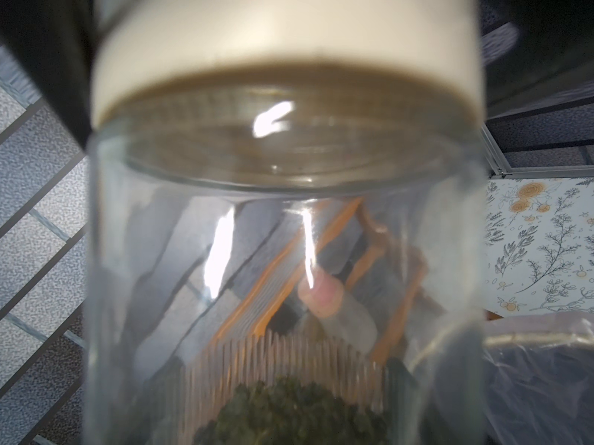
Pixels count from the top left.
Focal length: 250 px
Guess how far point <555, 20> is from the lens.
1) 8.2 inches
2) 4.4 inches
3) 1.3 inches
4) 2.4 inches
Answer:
4
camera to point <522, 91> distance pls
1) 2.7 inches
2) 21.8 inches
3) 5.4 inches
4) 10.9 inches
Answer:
1
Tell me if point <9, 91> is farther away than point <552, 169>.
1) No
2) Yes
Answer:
1
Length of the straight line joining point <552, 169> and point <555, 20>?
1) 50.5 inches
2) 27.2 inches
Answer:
2
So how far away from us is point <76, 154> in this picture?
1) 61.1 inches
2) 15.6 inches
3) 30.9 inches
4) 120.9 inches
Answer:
2
